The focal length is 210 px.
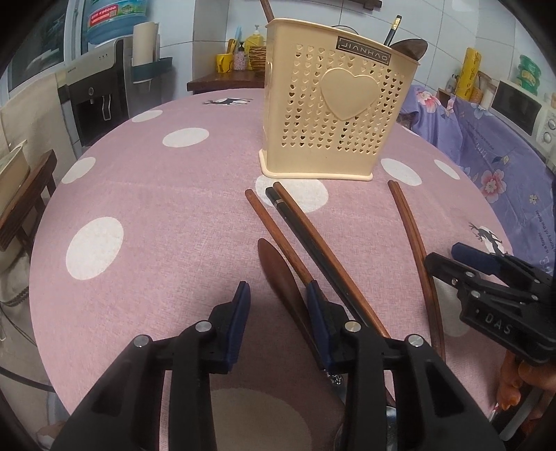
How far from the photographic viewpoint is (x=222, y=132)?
281 millimetres

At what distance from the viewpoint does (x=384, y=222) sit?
0.618 ft

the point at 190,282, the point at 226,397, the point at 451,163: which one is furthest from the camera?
the point at 451,163

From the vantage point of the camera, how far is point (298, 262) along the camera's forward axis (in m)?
0.144

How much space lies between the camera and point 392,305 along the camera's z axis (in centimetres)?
13.2

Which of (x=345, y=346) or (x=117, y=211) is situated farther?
(x=117, y=211)

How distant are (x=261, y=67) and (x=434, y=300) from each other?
88.7 centimetres

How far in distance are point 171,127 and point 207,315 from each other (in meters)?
0.311

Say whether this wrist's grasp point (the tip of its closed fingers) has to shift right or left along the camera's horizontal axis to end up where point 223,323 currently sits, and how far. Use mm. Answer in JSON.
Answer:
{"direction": "left", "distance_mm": 23}

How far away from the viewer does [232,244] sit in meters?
0.154

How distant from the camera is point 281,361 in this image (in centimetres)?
10.4

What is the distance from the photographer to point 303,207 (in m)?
0.188

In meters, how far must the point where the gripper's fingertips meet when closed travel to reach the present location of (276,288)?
0.002

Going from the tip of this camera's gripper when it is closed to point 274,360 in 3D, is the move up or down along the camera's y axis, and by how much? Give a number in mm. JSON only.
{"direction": "down", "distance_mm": 37}

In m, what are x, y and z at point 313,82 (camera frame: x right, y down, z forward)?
(0.029, -0.123, 0.141)

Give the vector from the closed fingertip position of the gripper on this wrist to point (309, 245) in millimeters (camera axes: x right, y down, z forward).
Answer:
(23, -25, 25)

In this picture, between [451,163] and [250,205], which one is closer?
[250,205]

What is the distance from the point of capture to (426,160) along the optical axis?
327 mm

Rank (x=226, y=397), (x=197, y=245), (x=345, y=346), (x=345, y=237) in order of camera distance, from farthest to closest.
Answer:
(x=345, y=237) > (x=197, y=245) > (x=226, y=397) > (x=345, y=346)

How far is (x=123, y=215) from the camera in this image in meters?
0.159

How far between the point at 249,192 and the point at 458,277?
0.611 ft

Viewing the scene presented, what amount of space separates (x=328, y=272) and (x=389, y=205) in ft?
0.399

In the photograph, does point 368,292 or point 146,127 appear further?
point 146,127

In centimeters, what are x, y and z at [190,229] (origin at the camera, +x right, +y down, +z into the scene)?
(-6.9, -0.2, 15.8)

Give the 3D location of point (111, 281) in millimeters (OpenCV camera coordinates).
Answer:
(-122, 36, 118)

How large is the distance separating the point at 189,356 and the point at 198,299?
0.066 m

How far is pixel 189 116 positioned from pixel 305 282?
14.22 inches
